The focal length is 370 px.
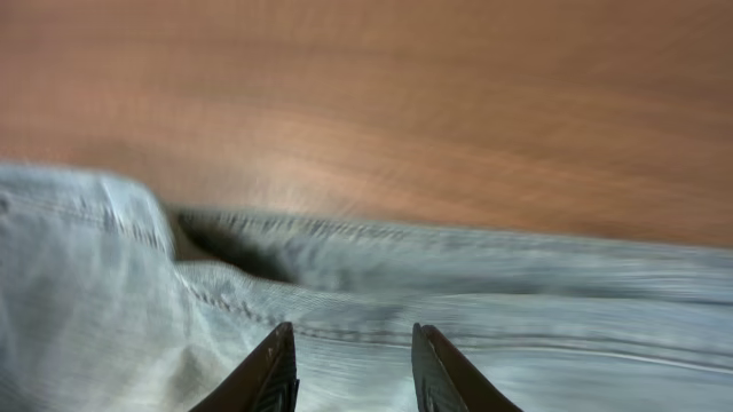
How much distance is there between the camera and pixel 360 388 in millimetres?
165

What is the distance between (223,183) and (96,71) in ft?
0.65

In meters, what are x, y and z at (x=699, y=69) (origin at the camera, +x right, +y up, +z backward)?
(0.142, 0.057, -0.156)

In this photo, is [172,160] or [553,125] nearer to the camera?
[553,125]

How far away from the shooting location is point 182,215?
231 mm

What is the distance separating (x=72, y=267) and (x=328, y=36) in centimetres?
23.4

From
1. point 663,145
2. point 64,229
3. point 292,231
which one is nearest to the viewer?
point 663,145

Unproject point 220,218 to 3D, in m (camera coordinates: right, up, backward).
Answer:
(-0.085, -0.008, -0.220)

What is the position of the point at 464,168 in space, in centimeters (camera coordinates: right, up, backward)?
(4.9, 1.7, -17.9)

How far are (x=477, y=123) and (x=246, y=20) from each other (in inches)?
7.44

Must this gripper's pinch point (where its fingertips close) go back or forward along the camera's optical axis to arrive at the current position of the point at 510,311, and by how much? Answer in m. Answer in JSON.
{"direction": "forward", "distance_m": 0.059}

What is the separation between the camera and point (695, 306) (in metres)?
0.13

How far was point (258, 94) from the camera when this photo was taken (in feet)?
0.79

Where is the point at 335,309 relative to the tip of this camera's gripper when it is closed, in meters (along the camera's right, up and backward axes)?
(-0.013, -0.016, -0.083)

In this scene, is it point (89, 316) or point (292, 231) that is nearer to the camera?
point (292, 231)

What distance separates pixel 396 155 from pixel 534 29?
0.310 ft

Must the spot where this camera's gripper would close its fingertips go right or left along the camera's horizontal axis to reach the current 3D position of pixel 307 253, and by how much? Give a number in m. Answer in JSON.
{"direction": "left", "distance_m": 0.029}

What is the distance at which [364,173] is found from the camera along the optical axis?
0.20 metres

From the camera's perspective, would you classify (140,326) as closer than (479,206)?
No

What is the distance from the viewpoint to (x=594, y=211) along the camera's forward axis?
154mm

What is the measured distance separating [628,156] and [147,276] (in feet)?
0.86

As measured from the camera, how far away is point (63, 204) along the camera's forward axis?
0.898 ft

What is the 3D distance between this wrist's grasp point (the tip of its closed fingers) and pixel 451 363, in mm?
31

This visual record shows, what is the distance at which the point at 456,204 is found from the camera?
0.574ft

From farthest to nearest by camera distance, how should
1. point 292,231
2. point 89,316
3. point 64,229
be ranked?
1. point 64,229
2. point 89,316
3. point 292,231

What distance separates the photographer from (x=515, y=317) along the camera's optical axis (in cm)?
15.2

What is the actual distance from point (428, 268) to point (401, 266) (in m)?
0.01
